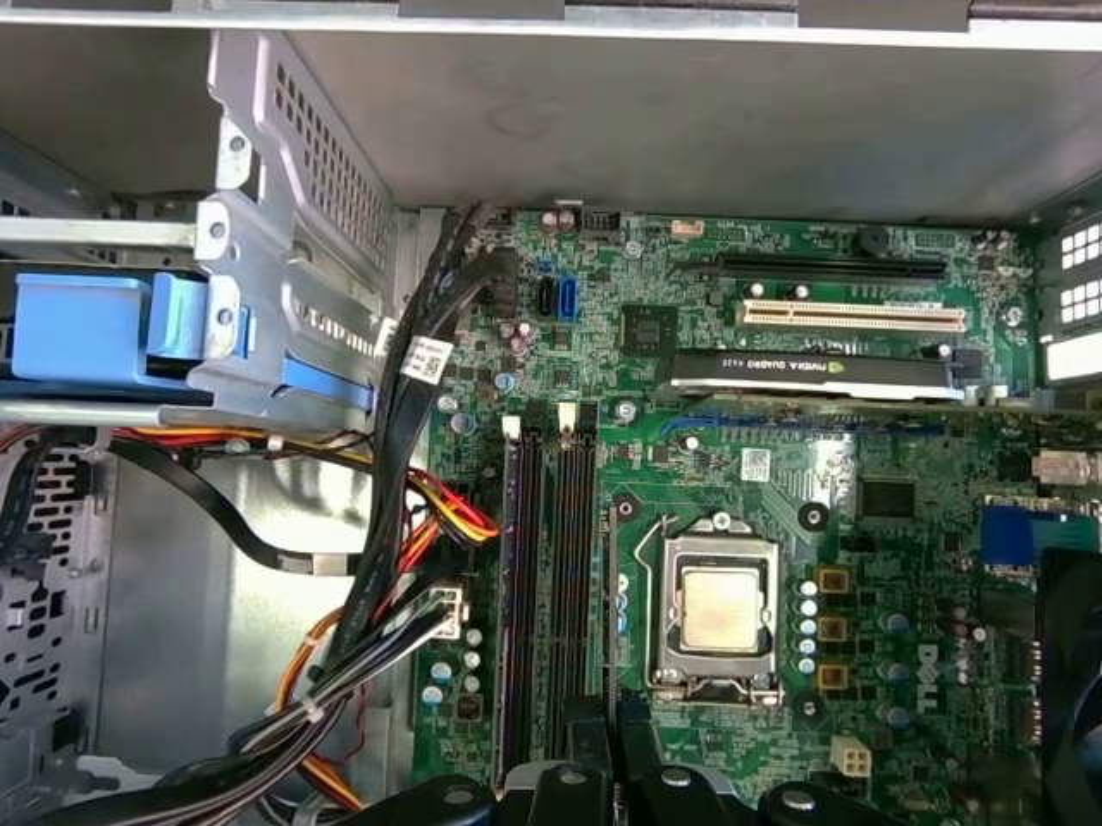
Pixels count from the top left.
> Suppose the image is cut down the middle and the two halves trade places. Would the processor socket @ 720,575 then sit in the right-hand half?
no
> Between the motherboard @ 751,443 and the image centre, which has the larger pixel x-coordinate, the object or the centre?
the object
